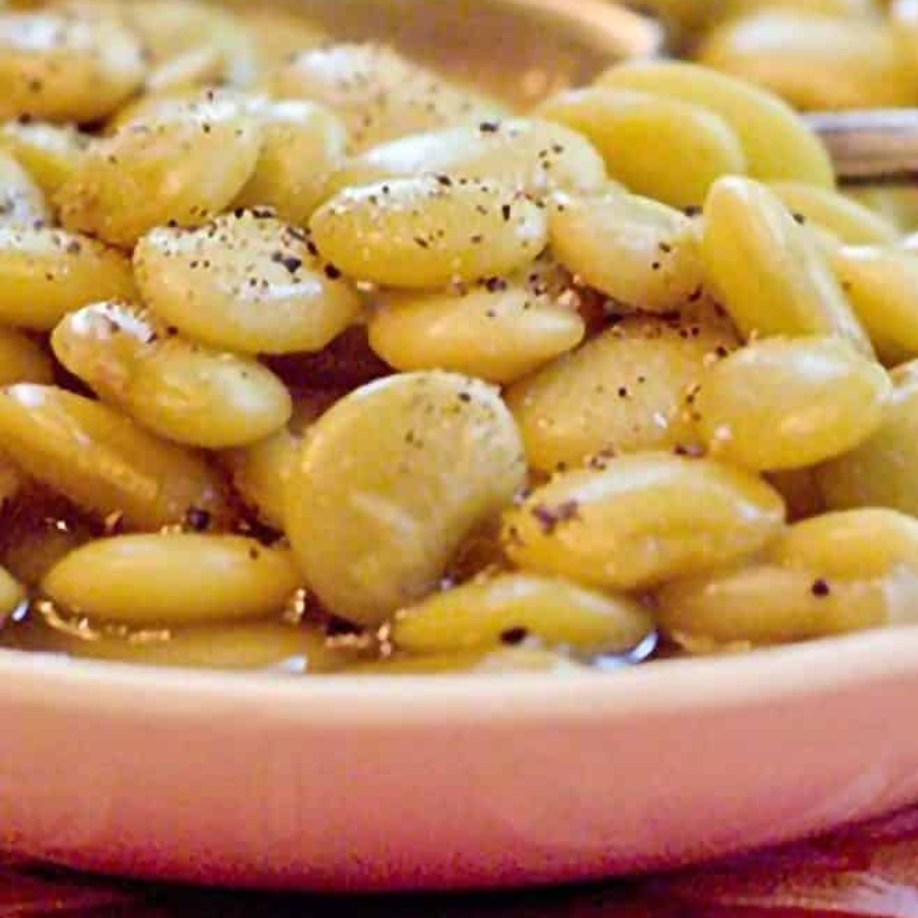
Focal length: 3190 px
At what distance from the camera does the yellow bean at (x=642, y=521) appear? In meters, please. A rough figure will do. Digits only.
0.25
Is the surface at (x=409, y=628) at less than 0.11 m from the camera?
No.
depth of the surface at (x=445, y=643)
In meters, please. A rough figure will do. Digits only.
0.25
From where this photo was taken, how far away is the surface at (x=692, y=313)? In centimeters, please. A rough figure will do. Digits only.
27
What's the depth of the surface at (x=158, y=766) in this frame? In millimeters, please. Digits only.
231
